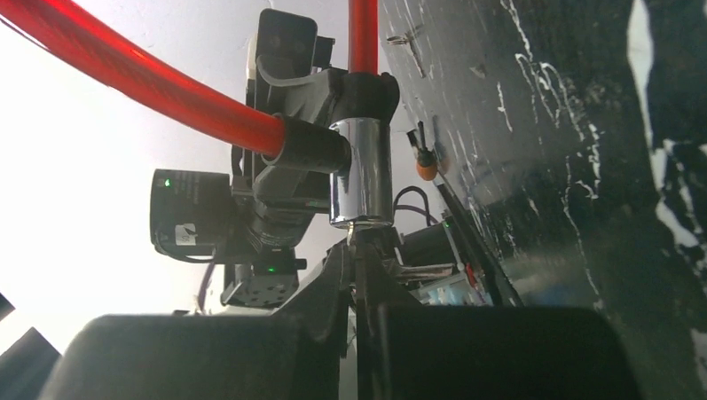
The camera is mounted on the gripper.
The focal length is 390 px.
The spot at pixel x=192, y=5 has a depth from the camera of sixty centimetres.
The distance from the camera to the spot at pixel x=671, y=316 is seven centimetres.
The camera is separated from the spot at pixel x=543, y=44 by eight centimetres.
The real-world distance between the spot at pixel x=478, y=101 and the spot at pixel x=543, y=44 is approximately seven centimetres.
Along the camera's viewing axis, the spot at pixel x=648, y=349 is eight centimetres out.
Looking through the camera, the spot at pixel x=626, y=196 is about seven centimetres away.
